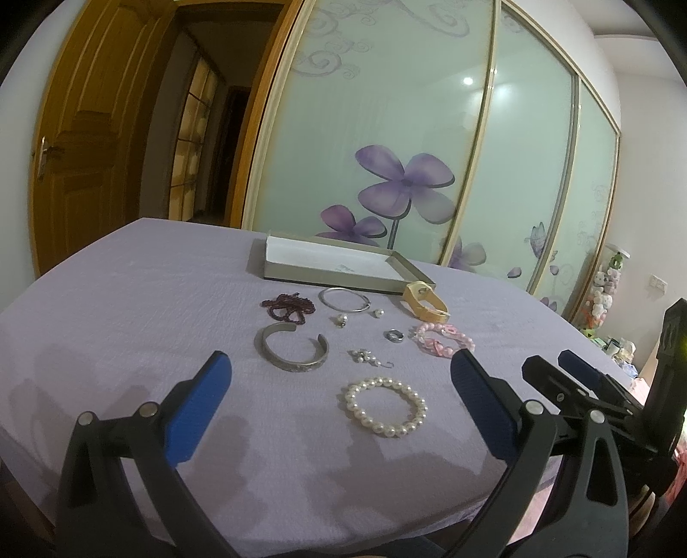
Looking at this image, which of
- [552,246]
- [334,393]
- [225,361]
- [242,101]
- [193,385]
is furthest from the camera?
[242,101]

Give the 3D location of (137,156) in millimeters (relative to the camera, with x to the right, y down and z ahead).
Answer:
(-1383, -836, 1229)

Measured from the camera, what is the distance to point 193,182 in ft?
9.498

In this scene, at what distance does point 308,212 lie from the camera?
3.051 ft

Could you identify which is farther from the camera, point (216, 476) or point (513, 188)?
point (513, 188)

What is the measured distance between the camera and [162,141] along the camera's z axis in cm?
165.4

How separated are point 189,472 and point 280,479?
5.7 cm

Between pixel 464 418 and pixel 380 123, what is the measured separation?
940mm

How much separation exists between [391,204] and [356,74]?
0.524 m

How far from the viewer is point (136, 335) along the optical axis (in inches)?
7.55

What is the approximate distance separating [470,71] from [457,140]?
1.170ft

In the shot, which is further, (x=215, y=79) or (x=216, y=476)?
(x=215, y=79)

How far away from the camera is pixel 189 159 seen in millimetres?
2511

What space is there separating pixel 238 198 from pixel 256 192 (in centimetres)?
6.6

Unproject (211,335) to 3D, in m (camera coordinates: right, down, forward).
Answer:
(-0.129, 0.054, 0.233)

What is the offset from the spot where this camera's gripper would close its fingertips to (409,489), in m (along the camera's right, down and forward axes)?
(0.046, 0.108, 0.003)

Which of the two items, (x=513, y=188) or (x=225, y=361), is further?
(x=513, y=188)

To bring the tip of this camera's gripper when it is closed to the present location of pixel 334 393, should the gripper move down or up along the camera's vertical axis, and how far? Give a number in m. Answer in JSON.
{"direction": "down", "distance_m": 0.061}

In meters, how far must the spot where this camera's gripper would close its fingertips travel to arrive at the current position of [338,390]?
0.104

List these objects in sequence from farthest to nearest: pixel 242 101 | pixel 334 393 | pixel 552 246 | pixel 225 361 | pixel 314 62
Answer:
pixel 242 101 → pixel 552 246 → pixel 314 62 → pixel 334 393 → pixel 225 361

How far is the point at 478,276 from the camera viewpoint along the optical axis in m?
0.743

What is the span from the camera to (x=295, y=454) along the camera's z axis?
0.479ft

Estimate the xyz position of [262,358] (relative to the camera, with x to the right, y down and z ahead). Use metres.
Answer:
(-0.074, 0.072, 0.227)

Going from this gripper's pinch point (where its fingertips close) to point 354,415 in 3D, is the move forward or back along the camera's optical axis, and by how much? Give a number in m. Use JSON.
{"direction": "forward", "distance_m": 0.061}

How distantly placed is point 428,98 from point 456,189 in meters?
0.400

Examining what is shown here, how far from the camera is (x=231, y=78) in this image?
8.648ft

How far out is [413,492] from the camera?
131mm
